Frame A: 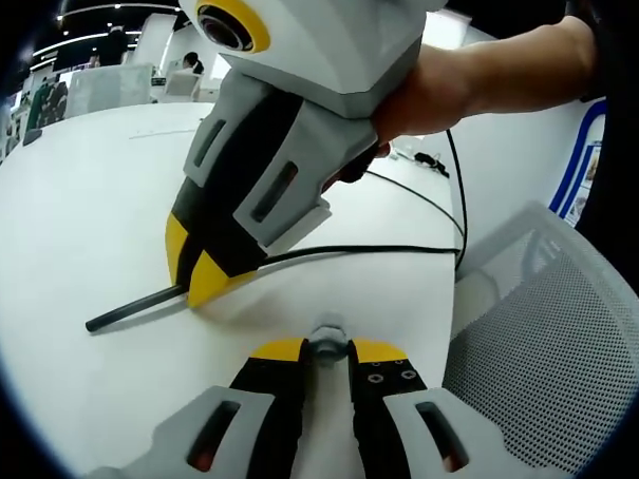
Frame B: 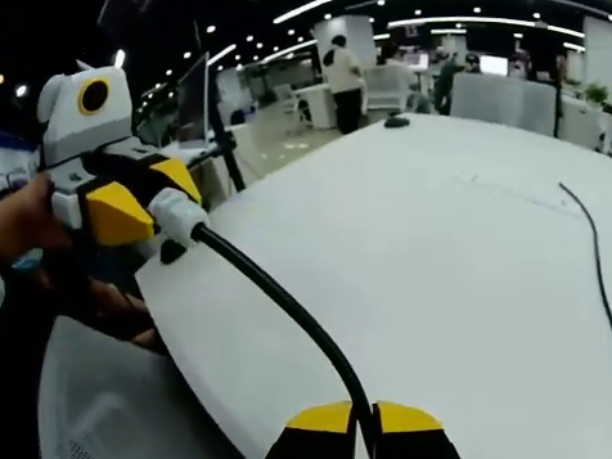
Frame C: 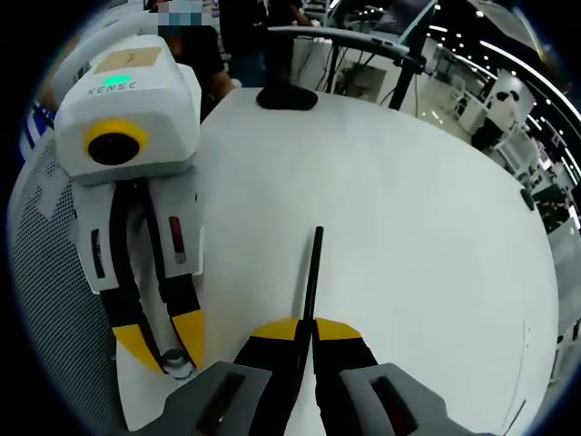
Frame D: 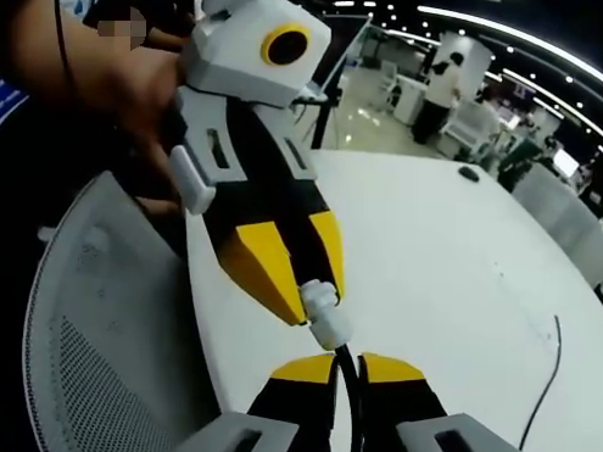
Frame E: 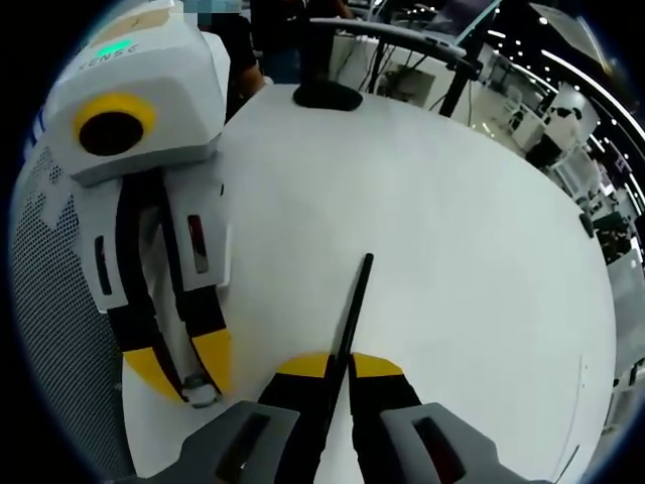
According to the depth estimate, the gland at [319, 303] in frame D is 11 centimeters from the camera.
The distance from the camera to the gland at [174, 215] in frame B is 12 centimeters.
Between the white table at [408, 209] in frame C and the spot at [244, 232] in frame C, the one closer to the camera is the spot at [244, 232] in frame C.
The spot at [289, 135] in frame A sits 8 centimeters from the camera.
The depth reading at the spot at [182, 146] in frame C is 7 centimeters.
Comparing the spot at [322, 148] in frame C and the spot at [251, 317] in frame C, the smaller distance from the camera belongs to the spot at [251, 317] in frame C.
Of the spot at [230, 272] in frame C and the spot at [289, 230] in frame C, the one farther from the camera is the spot at [289, 230] in frame C.
